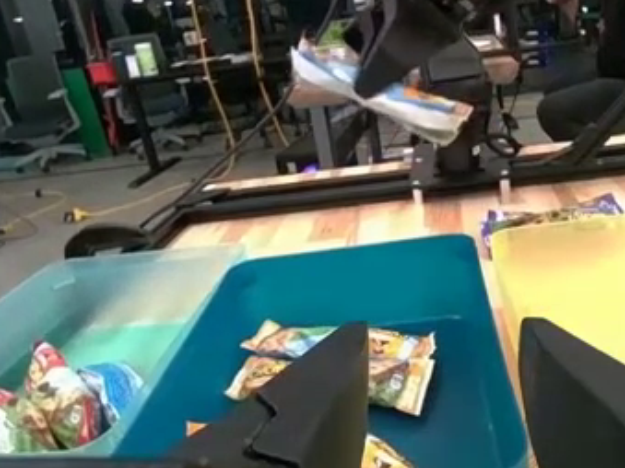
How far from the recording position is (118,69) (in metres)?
4.15

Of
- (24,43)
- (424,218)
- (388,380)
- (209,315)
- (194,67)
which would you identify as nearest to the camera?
(388,380)

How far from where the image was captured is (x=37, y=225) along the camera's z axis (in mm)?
4022

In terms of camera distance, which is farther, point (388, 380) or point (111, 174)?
point (111, 174)

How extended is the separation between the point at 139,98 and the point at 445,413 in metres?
4.12

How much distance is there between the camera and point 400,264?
0.46m

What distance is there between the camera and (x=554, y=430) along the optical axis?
0.273 feet

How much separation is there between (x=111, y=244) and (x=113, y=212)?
10.194 feet

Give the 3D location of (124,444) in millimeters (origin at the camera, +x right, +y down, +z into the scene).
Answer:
(-88, 100, 295)

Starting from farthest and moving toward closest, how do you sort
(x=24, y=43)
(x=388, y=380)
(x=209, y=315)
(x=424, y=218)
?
(x=24, y=43) > (x=424, y=218) > (x=209, y=315) > (x=388, y=380)

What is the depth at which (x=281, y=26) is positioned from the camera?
14.039 ft

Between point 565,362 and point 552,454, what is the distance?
0.048 ft

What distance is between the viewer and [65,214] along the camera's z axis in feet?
13.17

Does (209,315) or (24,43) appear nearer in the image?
(209,315)

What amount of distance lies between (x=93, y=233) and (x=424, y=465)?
521 millimetres

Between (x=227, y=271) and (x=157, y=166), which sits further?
(x=157, y=166)

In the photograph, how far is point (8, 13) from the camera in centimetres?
468.9

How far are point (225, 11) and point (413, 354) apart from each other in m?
4.33

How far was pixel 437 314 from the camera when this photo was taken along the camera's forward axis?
18.28 inches

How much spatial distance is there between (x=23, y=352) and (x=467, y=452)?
368 millimetres

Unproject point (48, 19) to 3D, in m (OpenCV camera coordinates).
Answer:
(-1.900, -1.569, 4.668)

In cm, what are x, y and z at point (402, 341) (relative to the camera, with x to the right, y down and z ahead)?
(6.1, 7.2, 39.2)

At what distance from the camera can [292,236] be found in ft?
2.33
